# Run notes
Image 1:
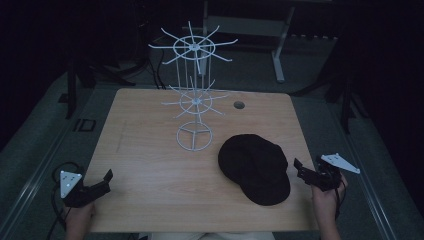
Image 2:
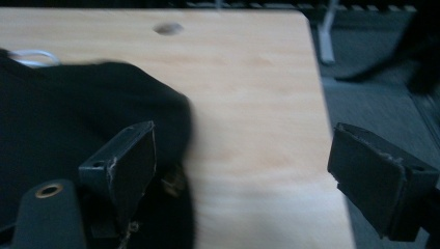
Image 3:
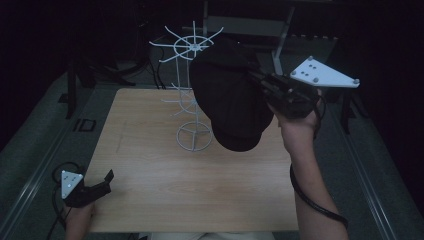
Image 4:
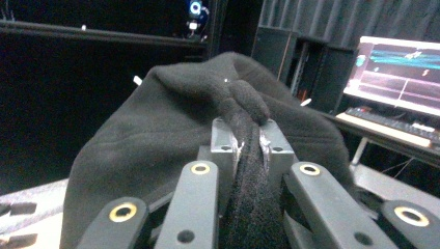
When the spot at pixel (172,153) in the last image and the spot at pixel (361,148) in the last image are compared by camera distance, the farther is the spot at pixel (361,148) in the last image.
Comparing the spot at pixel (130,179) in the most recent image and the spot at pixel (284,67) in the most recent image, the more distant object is the spot at pixel (284,67) in the most recent image.
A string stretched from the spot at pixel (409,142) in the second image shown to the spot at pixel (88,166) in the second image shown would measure 117.8 cm.
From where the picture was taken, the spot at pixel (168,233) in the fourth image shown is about 5.0 cm away.
